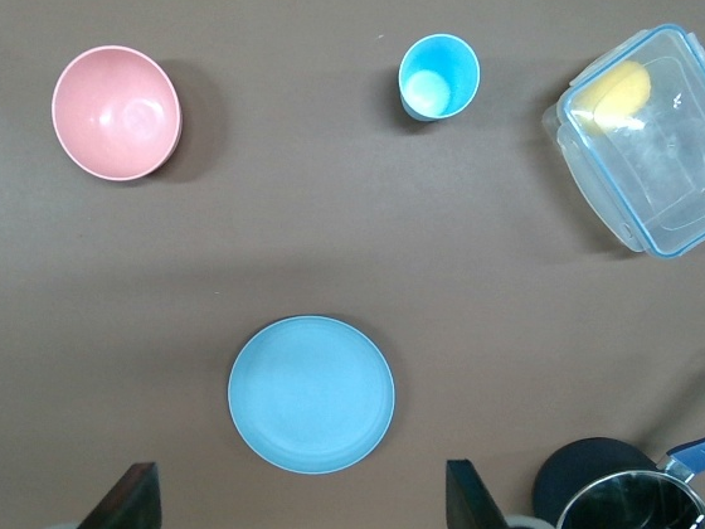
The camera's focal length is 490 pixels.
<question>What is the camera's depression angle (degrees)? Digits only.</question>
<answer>84</answer>
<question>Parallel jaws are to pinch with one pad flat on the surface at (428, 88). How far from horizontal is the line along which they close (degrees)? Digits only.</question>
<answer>86</answer>
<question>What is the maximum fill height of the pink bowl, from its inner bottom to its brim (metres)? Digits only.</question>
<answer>0.038</answer>
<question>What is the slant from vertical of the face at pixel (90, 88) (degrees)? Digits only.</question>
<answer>45</answer>
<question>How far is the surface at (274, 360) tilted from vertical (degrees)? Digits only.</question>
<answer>85</answer>
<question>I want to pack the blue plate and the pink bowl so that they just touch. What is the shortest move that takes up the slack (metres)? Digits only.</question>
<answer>0.219</answer>
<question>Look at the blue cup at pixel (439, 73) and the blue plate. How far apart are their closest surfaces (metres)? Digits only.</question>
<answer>0.240</answer>
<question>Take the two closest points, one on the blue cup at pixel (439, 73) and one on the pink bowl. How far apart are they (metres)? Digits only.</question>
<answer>0.238</answer>
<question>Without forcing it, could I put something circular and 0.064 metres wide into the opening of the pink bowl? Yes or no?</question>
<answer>Yes.</answer>
